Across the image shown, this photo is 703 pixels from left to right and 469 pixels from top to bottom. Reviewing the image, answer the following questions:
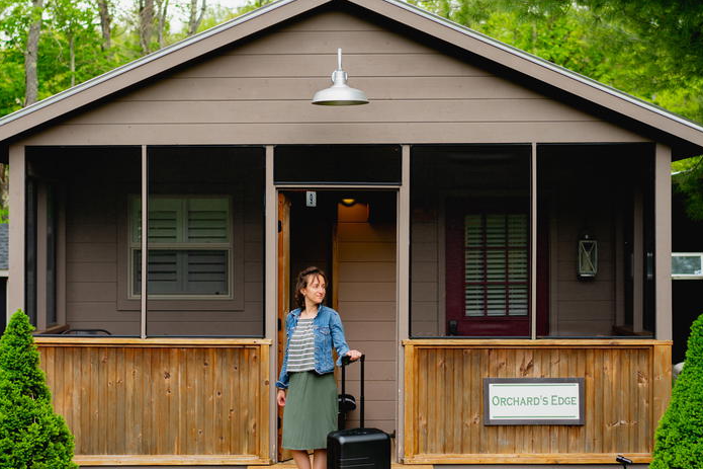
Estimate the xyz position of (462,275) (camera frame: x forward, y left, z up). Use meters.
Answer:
(9.79, -1.05, -0.38)

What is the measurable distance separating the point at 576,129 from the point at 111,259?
4.35 meters

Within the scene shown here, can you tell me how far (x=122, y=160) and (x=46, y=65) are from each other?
17.7 metres

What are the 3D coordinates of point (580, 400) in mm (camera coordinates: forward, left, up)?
(7860, -1739, -1262)

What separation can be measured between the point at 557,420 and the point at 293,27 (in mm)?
3617

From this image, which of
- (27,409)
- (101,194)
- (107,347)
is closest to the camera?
(27,409)

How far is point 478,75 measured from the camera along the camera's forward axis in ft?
25.9

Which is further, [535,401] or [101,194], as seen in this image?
[101,194]

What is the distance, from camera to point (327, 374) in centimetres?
684

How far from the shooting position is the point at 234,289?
31.8ft

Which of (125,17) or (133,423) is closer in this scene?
(133,423)

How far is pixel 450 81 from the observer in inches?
311

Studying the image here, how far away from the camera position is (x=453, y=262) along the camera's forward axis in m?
9.73

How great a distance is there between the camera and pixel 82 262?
9.41m

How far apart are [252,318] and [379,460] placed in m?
3.27

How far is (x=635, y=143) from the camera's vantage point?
789 cm

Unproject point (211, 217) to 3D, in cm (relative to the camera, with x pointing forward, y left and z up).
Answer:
(974, 132, 16)

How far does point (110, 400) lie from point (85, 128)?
2.08 metres

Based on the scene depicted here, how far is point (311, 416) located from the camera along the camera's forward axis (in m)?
6.74

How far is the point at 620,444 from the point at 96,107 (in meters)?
4.75

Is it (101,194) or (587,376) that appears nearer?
(587,376)

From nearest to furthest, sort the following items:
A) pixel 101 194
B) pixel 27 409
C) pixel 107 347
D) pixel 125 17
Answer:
pixel 27 409 → pixel 107 347 → pixel 101 194 → pixel 125 17

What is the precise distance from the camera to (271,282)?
25.9 ft
